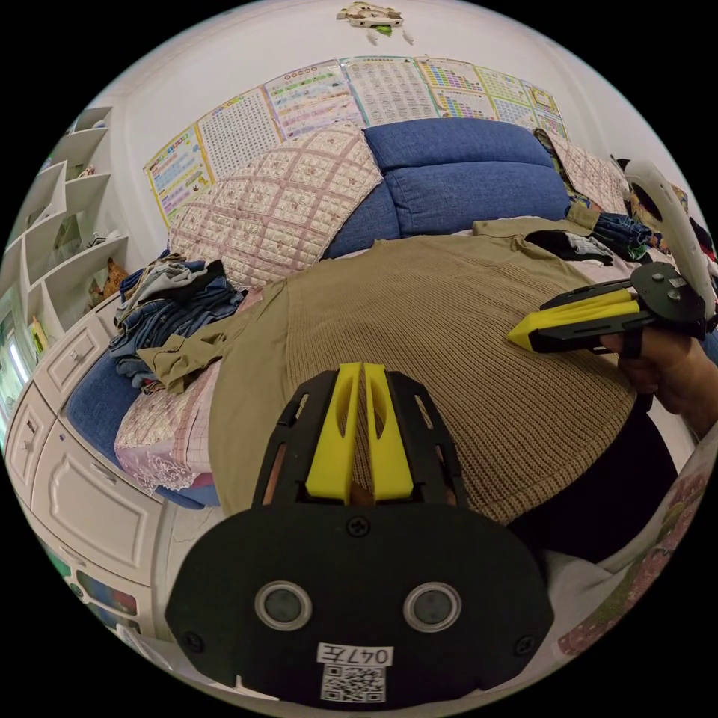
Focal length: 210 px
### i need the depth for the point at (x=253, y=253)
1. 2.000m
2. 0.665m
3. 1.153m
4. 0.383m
3

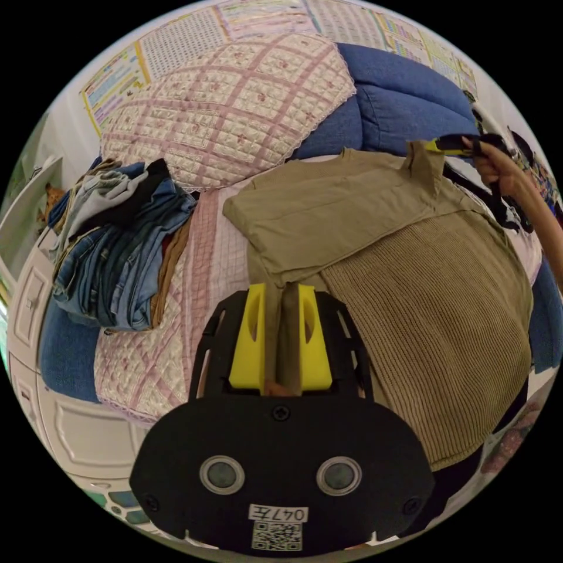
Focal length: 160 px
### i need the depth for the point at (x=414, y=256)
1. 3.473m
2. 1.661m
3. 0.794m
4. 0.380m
4

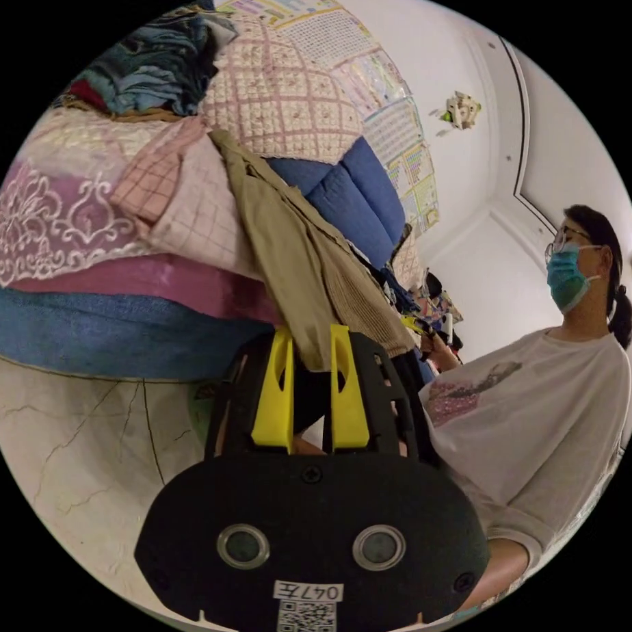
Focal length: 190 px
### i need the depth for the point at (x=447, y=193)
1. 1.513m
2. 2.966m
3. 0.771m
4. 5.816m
2

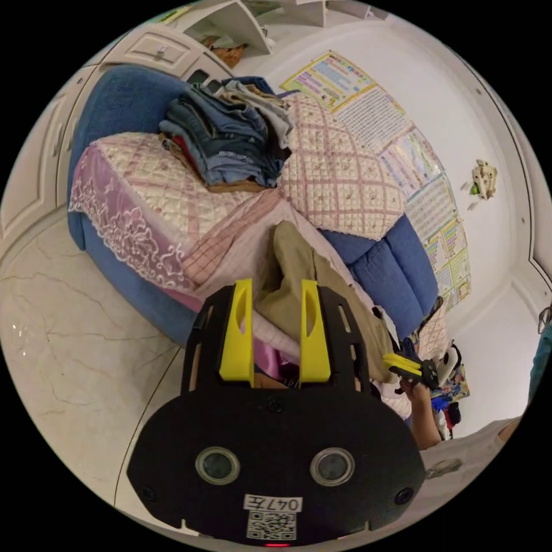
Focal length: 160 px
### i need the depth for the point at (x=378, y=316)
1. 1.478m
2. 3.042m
1

